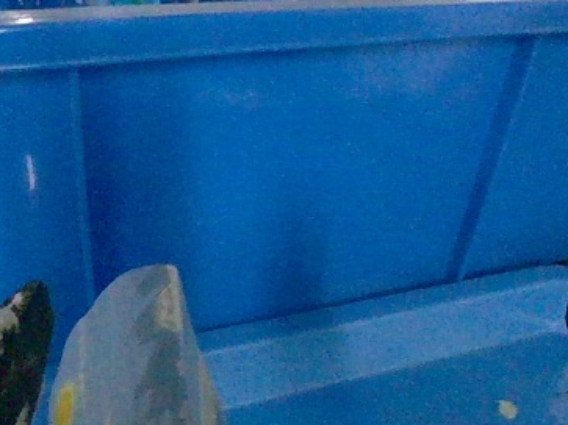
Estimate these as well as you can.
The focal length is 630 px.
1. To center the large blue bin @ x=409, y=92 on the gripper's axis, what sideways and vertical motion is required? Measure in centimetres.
Move the gripper 5.3 centimetres to the right and 3.8 centimetres down.
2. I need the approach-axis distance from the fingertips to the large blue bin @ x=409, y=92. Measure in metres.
0.157 metres more.
